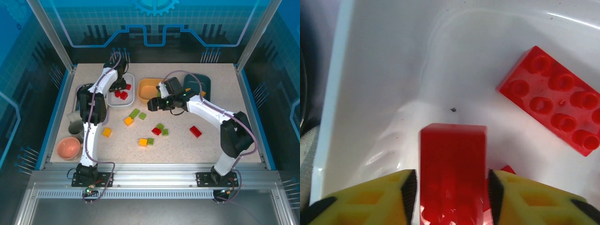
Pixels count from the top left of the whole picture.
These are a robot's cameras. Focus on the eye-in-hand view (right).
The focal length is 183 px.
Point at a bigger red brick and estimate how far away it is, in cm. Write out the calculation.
Position in the image: (553, 98)
Edges: (542, 124), (578, 77)
Apparent span = sqrt((578 - 542)^2 + (124 - 77)^2) = 59 px
Actual span: about 3.1 cm
Distance = focal length * actual span / apparent span = 183 * 3.1 / 59 = 9.6 cm
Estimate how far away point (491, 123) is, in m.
0.127
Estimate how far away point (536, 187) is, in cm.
7.0
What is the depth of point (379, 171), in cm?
13.0
